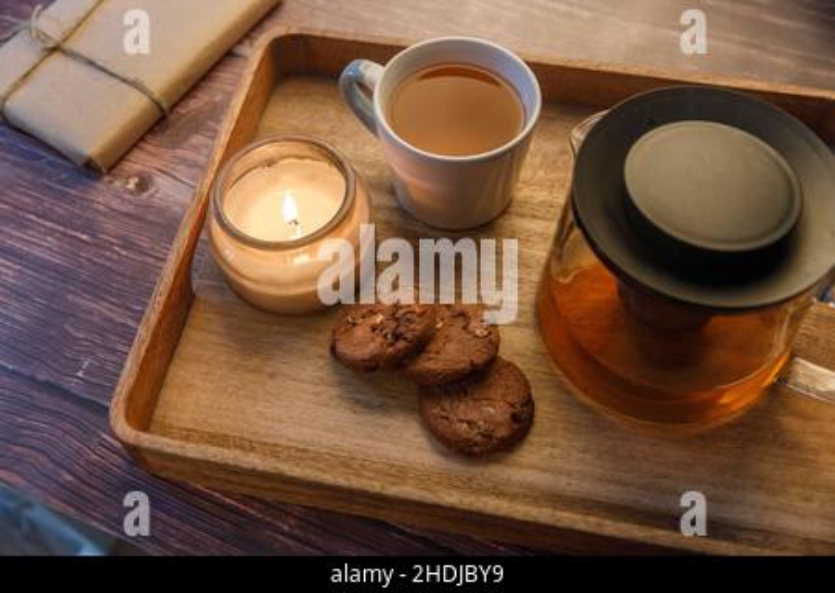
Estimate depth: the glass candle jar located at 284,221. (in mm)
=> approximately 704 mm
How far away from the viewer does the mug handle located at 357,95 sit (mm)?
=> approximately 702 mm
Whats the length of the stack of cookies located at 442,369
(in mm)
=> approximately 109 mm
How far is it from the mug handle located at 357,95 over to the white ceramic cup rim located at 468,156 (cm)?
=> approximately 6.8 cm
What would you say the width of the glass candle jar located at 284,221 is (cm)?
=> approximately 8.1 cm
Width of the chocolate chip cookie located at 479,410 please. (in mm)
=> approximately 54 mm
